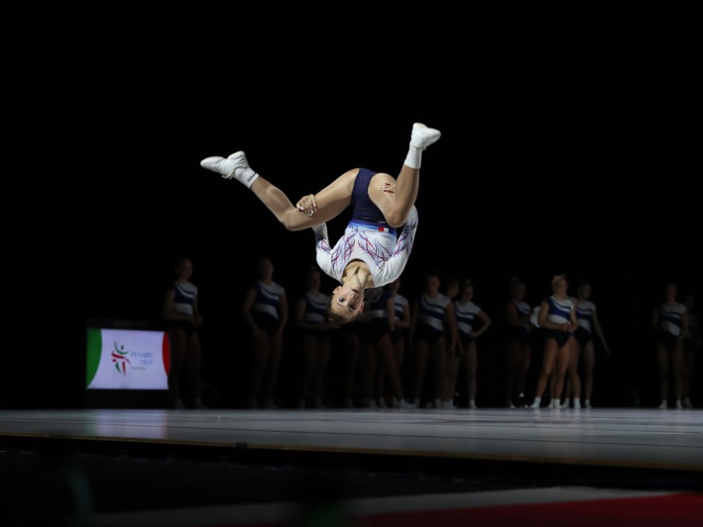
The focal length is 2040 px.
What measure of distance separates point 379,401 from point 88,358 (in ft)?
9.08

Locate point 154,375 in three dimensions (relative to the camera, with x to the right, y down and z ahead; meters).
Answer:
(-1.66, 0.94, 17.21)

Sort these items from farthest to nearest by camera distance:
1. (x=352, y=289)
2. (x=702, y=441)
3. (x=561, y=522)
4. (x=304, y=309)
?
(x=304, y=309)
(x=352, y=289)
(x=702, y=441)
(x=561, y=522)

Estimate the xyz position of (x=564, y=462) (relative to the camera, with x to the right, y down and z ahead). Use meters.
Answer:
(0.46, 0.43, 4.43)

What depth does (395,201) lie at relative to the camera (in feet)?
30.9

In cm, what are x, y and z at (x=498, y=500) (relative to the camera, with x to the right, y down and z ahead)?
(27, 44, 375)

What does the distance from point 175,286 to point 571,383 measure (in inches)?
179

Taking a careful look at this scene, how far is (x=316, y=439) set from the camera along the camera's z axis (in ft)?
20.2

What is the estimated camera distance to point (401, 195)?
9.33m

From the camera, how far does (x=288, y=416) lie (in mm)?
10995

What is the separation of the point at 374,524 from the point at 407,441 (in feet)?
9.43

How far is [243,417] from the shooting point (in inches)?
428

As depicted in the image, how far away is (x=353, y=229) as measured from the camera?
33.0 ft

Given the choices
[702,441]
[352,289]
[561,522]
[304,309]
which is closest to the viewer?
[561,522]

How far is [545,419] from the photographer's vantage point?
408 inches

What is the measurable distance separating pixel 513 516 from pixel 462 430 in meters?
4.22

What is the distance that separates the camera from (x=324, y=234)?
10.8m

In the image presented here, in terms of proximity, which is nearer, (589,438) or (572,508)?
(572,508)

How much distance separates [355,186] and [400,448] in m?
5.10

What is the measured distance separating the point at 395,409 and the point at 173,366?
6.77ft

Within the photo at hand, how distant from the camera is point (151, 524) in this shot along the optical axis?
123 inches

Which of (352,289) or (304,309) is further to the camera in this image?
(304,309)
